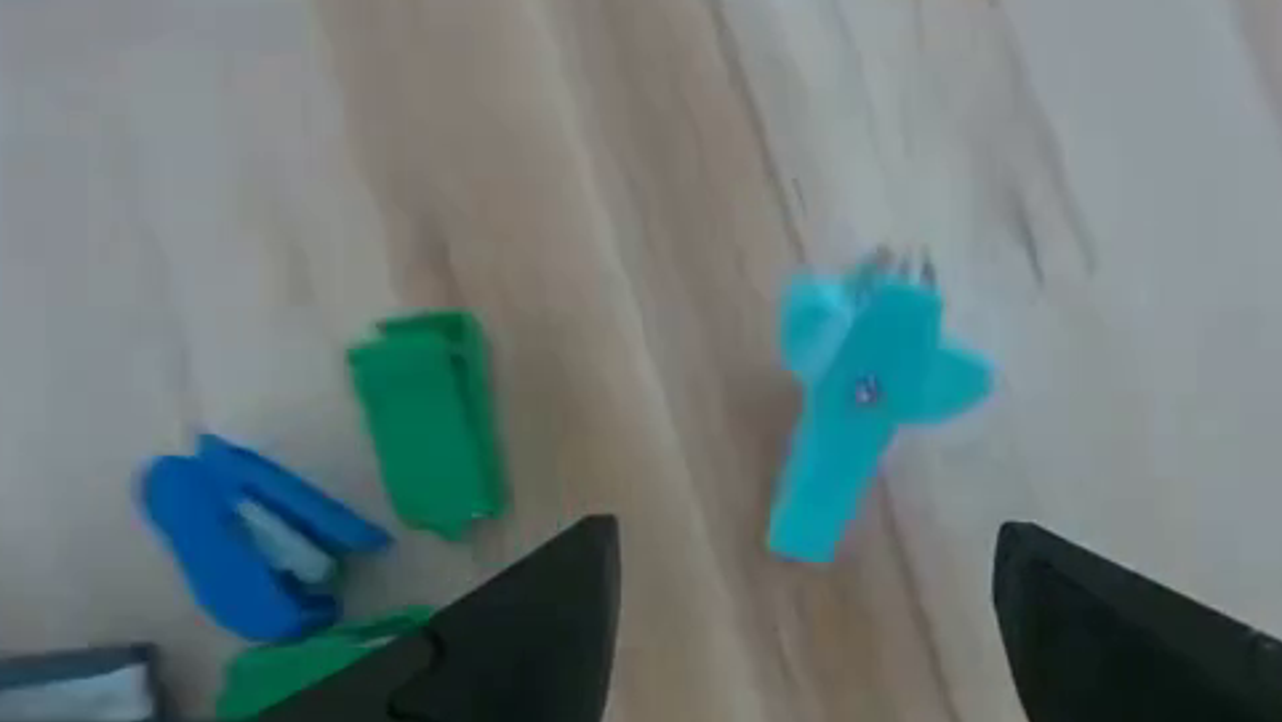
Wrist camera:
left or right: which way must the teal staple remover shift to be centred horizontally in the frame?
Left
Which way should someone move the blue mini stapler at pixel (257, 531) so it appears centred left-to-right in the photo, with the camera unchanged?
Right
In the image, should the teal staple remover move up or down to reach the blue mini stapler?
Down
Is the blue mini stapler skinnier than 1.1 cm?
No
